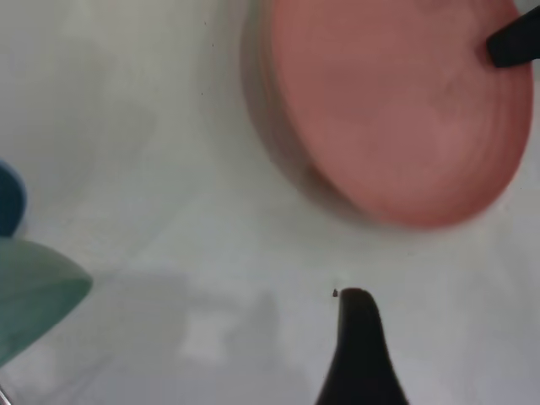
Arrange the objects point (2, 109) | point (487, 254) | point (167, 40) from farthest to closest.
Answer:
point (487, 254), point (167, 40), point (2, 109)

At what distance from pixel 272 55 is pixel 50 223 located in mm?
165

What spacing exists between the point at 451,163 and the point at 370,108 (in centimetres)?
7.0

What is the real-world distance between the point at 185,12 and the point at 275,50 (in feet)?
0.195

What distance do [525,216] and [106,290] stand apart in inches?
11.41

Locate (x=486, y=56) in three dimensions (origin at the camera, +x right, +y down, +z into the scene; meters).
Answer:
(0.156, -0.113, 0.388)

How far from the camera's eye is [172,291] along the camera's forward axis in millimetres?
282

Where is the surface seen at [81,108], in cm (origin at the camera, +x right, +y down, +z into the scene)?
(-10.6, -5.5, 28.5)

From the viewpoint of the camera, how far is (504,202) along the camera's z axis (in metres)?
0.372

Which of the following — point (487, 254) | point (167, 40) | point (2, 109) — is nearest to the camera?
point (2, 109)

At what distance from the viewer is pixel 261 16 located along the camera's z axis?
0.334 meters

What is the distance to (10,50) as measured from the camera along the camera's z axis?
0.916 ft

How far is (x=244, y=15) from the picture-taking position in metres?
0.332

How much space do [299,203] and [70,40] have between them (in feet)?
0.526

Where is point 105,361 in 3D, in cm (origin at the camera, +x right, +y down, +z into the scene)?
(-8.6, 7.7, 26.3)

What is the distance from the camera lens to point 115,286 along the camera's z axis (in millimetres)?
272

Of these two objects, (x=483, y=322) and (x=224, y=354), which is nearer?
(x=224, y=354)

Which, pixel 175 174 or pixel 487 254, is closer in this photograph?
pixel 175 174

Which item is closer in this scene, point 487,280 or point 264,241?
point 264,241

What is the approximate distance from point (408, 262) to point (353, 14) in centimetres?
17.1

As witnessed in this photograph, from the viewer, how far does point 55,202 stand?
27.1 cm

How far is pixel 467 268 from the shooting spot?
34.9cm

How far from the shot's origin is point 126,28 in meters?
0.304
